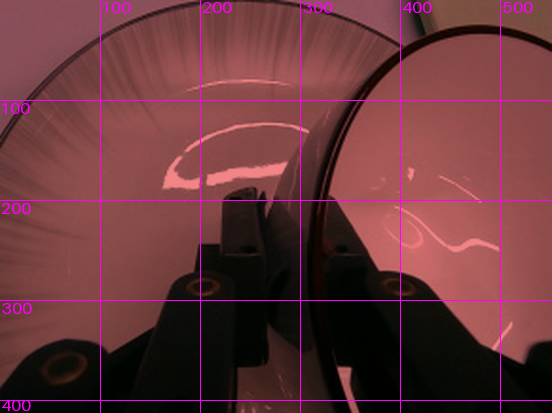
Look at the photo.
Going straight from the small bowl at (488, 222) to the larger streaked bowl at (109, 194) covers 0.14 metres.
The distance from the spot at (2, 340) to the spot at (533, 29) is 0.27 metres.
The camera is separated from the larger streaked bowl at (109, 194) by 0.13 metres.
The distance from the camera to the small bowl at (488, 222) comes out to 0.16 metres.
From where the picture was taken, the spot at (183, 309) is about 0.07 metres away.
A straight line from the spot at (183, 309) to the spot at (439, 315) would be 0.04 metres long.
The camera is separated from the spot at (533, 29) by 0.23 metres.
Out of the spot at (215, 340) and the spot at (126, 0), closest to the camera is the spot at (215, 340).
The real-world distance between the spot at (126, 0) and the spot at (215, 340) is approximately 0.15 metres.
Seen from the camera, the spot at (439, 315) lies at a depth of 0.07 metres.
